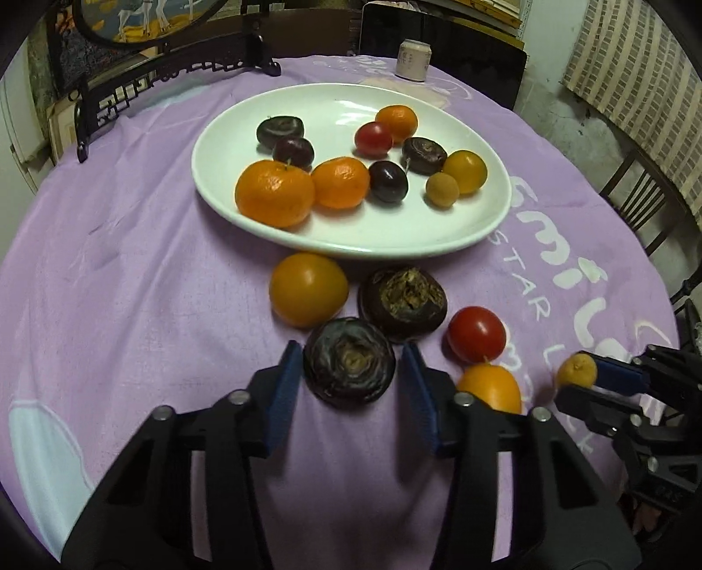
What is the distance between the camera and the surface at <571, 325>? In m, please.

0.150 m

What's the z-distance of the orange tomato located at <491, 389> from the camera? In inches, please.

3.8 in

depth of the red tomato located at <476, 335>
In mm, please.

116 mm

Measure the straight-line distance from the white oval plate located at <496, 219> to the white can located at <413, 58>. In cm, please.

45.9 cm

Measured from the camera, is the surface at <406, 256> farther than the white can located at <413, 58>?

Nope

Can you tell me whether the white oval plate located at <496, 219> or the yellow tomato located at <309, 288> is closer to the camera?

The yellow tomato

